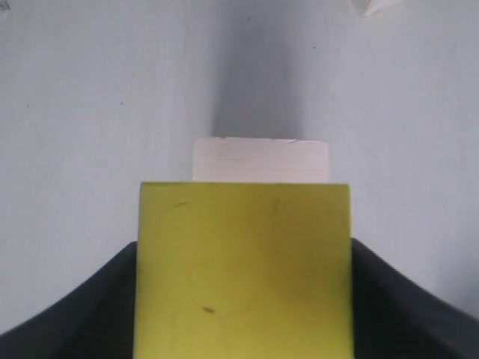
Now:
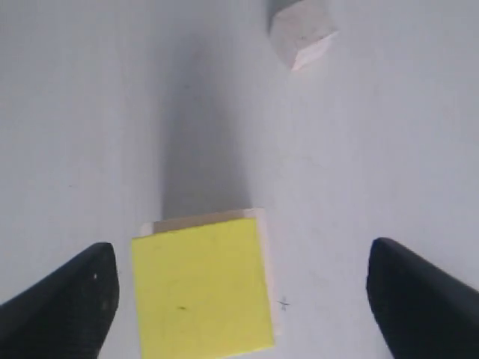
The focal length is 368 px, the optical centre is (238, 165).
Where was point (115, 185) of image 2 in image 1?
[165, 109]
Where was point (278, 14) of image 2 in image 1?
out of view
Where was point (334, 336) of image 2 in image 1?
hidden
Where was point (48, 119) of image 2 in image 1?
[107, 31]
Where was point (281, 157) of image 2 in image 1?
[343, 107]
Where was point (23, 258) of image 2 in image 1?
[65, 165]
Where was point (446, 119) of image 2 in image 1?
out of view
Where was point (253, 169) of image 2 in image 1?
[310, 115]
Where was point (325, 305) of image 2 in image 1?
hidden
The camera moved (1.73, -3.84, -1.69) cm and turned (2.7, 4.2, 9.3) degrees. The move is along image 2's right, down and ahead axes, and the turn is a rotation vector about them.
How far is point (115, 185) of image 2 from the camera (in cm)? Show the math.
Same point in image 1: (165, 109)
Lens distortion: small
Corrected for the turn = (165, 109) rotated by (-2.7, -4.2, -9.3) degrees = (130, 141)
Shift in y = 141 - 185 = -44 px
Pixels from centre = 141 - 165 = -24 px
Depth = (focal length · move down - pixels from centre · move ahead) / shift = (368 · (-3.84) - (-24) · (-1.69)) / (-44) = (-1413.12 - 40.56) / (-44) = -1453.68 / (-44) = 33.0 cm
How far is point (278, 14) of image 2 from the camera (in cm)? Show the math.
Same point in image 1: out of view, so can't triangulate
Depth ≈ 31.8 cm
